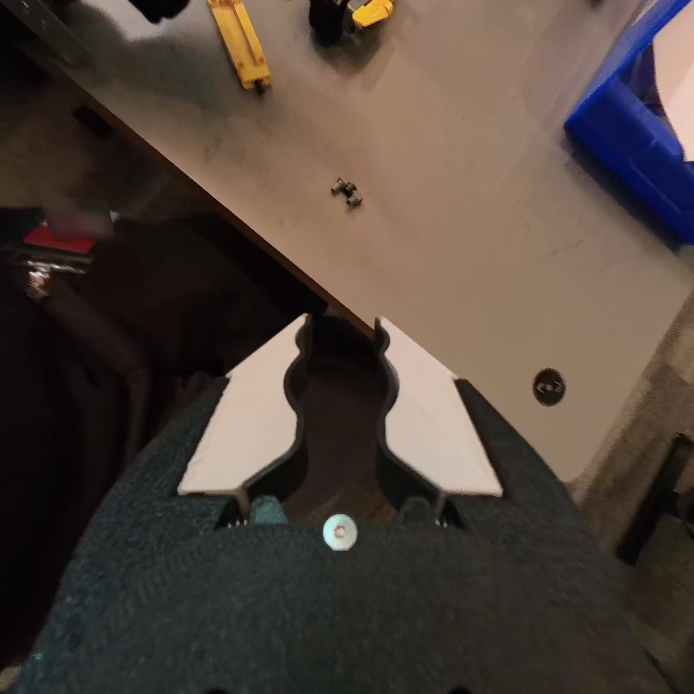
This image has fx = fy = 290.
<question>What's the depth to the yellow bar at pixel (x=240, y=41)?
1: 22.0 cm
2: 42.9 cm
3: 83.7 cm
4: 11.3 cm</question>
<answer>1</answer>
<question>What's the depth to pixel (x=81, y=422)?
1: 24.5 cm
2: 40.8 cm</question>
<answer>1</answer>
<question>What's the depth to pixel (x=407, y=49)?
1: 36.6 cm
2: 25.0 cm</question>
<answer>2</answer>
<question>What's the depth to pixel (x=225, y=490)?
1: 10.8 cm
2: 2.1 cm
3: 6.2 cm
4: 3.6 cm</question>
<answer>3</answer>
